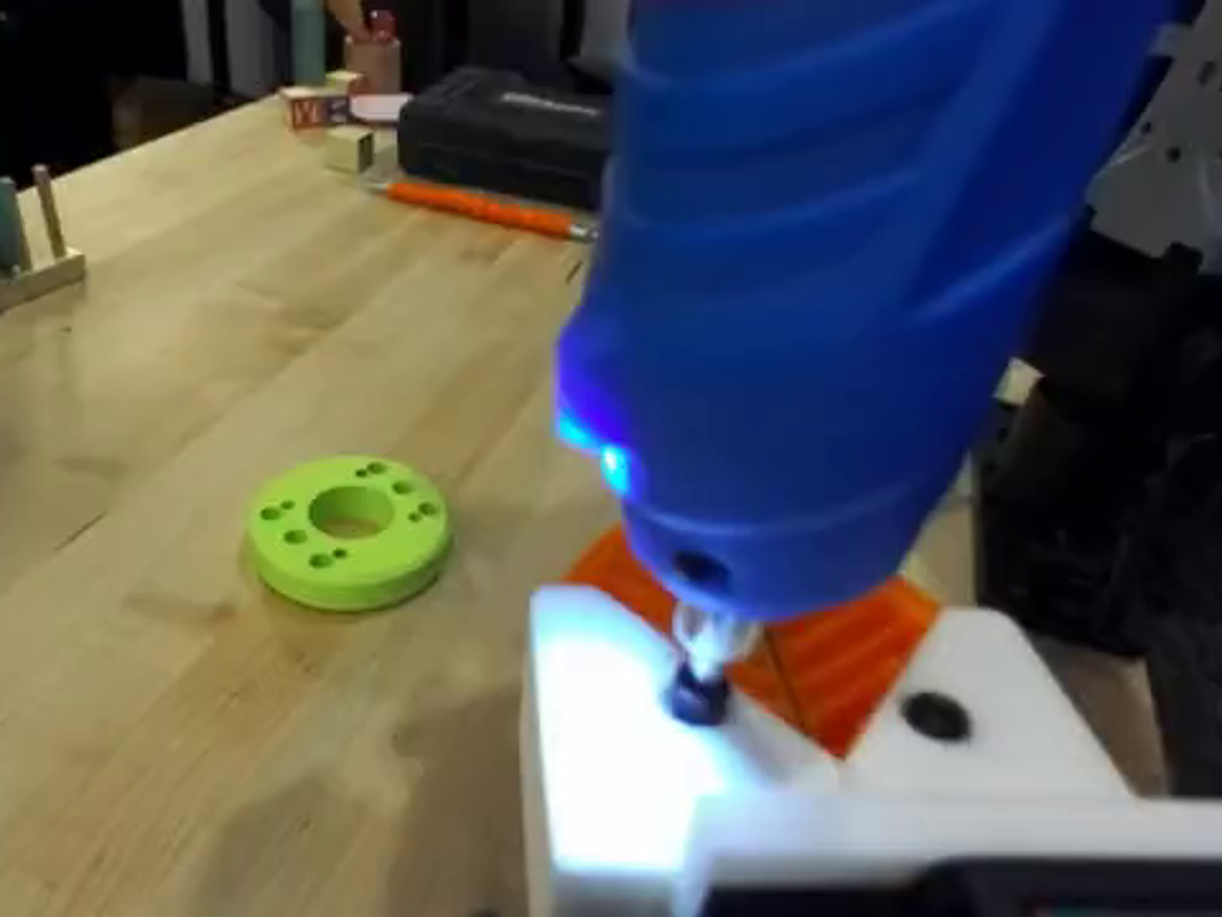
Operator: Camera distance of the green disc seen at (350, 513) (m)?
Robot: 0.426
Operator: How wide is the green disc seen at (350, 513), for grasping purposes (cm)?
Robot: 8.6
